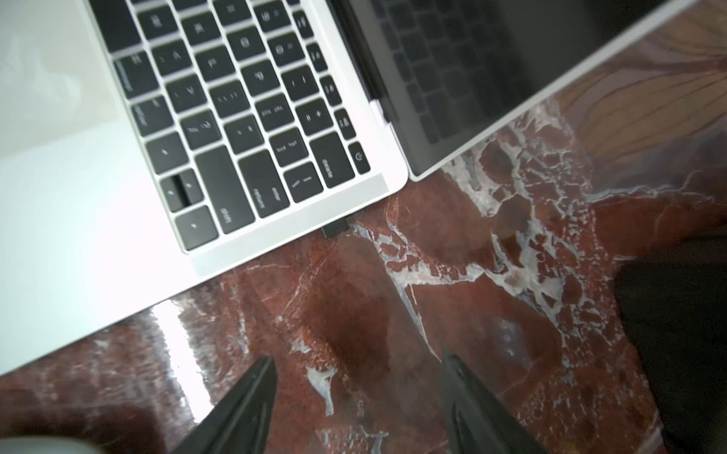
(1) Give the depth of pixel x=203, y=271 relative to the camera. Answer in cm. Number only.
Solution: 12.4
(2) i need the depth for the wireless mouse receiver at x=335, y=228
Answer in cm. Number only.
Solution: 14.2
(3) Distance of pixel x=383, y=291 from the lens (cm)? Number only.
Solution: 14.4
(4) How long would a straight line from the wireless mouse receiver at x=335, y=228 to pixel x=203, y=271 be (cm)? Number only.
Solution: 6.8
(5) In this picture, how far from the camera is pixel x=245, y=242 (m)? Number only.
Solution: 0.128
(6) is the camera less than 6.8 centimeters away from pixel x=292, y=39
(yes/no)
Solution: No
